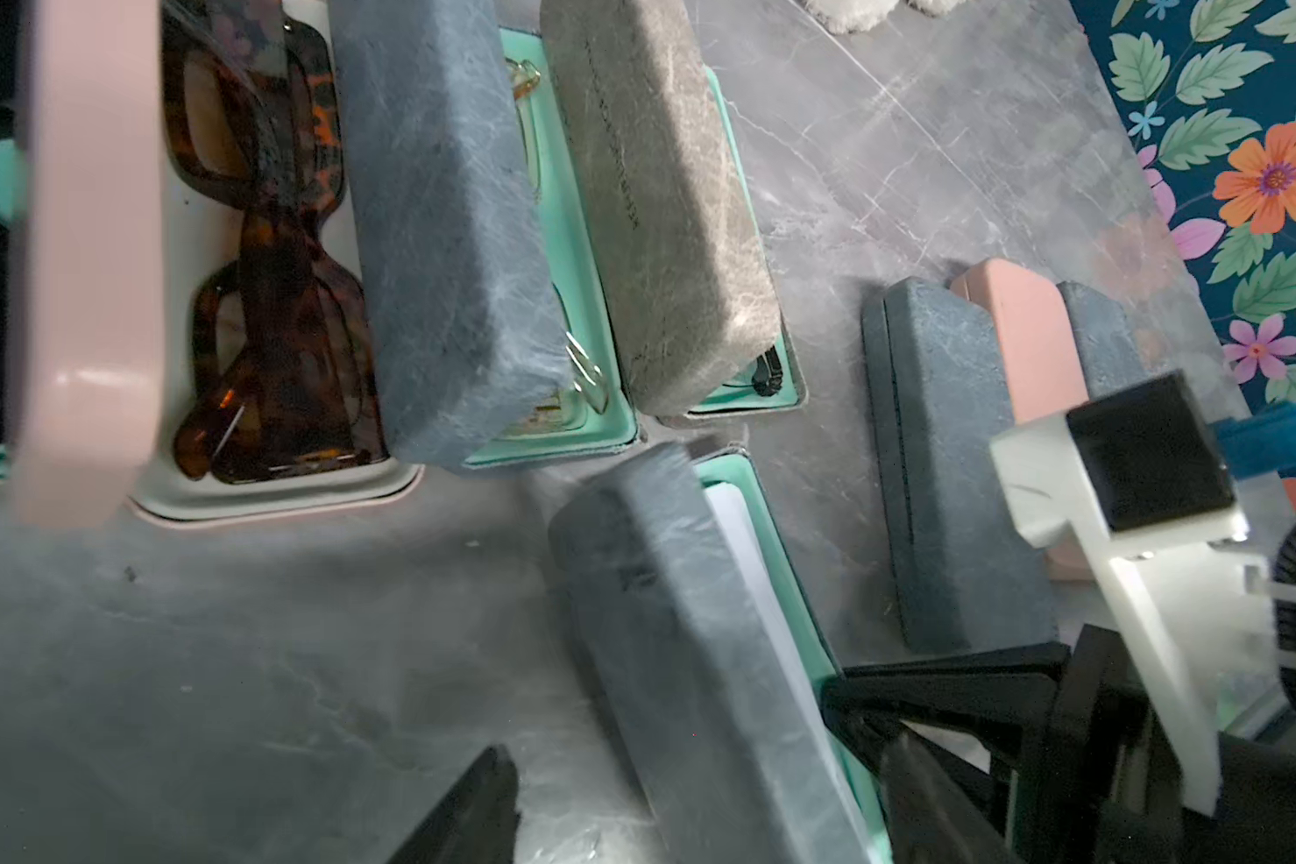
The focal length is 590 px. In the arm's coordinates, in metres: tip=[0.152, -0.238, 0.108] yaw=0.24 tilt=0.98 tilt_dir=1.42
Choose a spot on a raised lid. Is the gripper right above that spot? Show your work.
Raised lid: at (681, 605)
Where the gripper would land: (552, 742)
Offset right in the picture ≈ 0.010 m
Offset up in the picture ≈ 0.029 m
Picture right, in the arm's axes = (cos(yaw), sin(yaw)) = (cos(0.24), sin(0.24)) = (0.971, 0.238)
Picture up, in the arm's axes = (-sin(yaw), cos(yaw)) = (-0.238, 0.971)
Move = offset right × picture right + offset up × picture up = 0.010 × (0.971, 0.238) + 0.029 × (-0.238, 0.971) = (0.003, 0.031) m
Goal = tip + move = (0.152, -0.238) + (0.003, 0.031) = (0.155, -0.207) m
Distance to move = √(0.003² + 0.031²) = 0.031 m
Lined up (within 0.02 m)? 0.031 ≥ 0.02, so no
